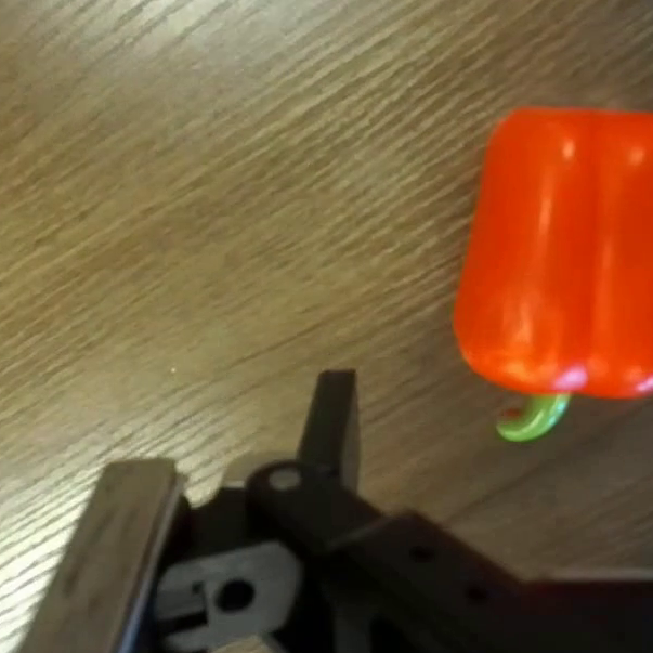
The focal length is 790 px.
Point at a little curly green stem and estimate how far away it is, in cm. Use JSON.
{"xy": [538, 418], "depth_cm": 21.1}
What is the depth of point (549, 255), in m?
0.17
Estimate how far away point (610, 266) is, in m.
0.17
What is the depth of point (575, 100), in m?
0.19
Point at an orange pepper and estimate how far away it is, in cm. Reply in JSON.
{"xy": [580, 248], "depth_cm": 16.8}
